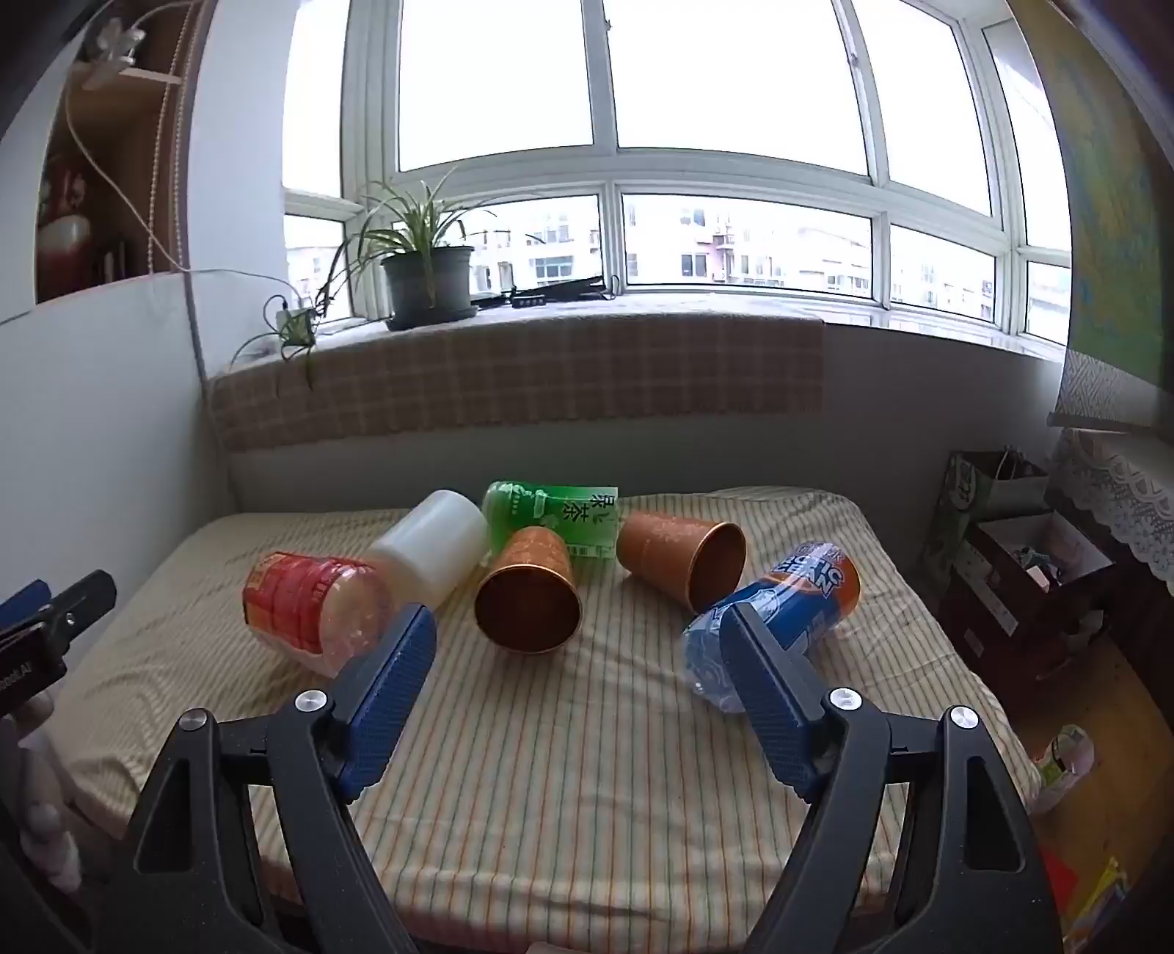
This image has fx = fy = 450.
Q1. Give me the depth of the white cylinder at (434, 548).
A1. About 32 cm.

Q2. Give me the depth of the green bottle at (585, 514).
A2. About 37 cm.

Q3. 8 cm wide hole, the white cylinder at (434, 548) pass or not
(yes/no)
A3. Yes.

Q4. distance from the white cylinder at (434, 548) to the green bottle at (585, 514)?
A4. About 13 cm.

